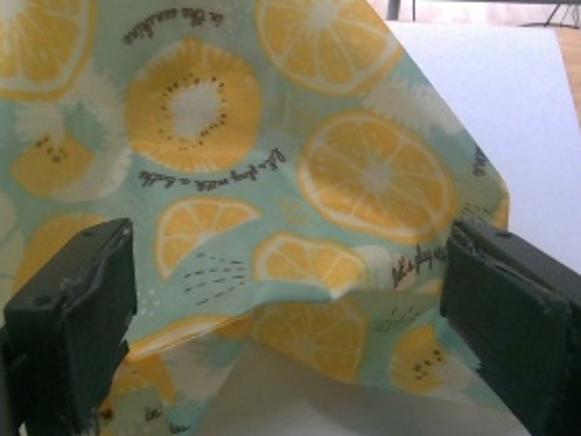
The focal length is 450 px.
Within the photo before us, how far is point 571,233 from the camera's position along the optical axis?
0.835 ft

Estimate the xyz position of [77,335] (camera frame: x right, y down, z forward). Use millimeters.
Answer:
(-32, 18, 66)

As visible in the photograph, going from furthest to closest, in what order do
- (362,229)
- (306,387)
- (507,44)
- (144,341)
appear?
1. (507,44)
2. (306,387)
3. (362,229)
4. (144,341)

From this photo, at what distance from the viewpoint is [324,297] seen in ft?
0.396

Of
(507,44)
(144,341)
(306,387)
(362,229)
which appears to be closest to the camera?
(144,341)

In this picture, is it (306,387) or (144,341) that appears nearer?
(144,341)

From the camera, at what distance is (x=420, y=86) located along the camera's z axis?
133 mm

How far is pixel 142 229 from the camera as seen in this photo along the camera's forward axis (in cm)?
13.2

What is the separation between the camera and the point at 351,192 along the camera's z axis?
0.490ft

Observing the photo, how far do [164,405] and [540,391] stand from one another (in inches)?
3.72

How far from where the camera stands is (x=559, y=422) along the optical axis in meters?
0.073

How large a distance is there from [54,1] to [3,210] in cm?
5.9

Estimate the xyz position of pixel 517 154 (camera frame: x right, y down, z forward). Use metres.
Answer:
(0.145, -0.041, 0.302)

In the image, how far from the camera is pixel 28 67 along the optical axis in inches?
4.45

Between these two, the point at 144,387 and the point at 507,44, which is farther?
the point at 507,44

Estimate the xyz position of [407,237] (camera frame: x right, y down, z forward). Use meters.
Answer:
(0.035, 0.006, 0.141)

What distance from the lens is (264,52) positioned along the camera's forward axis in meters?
0.149

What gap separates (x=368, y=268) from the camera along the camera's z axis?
129 mm

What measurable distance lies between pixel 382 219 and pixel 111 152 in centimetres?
8.9

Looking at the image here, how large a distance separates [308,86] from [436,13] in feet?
7.349

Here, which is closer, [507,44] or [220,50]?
[220,50]

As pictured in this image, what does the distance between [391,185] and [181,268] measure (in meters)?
0.070

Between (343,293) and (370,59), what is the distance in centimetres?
6.9
